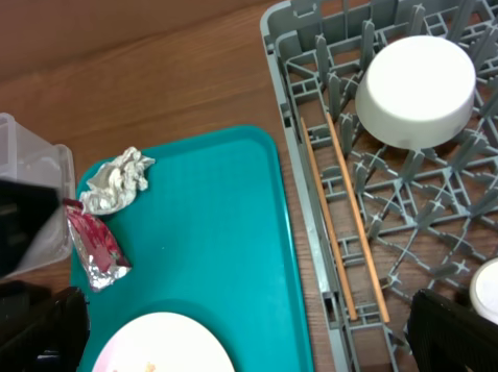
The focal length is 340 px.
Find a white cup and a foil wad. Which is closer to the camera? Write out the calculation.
White cup: pixel (416, 90), depth ≈ 32.6 cm
Foil wad: pixel (117, 180), depth ≈ 46.2 cm
Comparison: 32.6 < 46.2
Closer: white cup
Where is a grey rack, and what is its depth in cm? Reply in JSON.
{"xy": [470, 200], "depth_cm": 35.6}
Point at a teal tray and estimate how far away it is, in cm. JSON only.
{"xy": [200, 230], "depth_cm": 44.0}
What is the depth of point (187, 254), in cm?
43.4
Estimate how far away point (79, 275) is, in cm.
46.6
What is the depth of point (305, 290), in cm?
37.8
